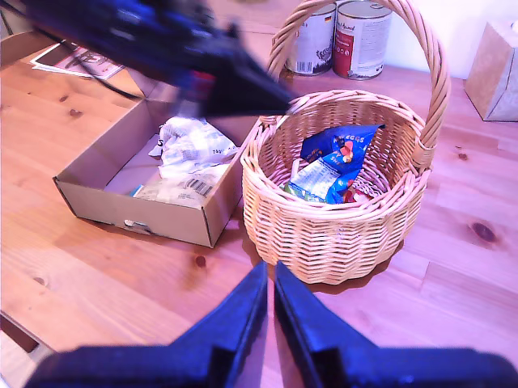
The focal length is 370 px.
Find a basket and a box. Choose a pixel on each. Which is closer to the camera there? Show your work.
Basket: at (332, 244), depth ≈ 32.6 cm
Box: at (491, 82), depth ≈ 58.4 cm
Compare the depths: 32.6 < 58.4
Answer: basket
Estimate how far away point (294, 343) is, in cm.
8.9
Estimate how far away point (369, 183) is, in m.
0.48
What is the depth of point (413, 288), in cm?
38.2
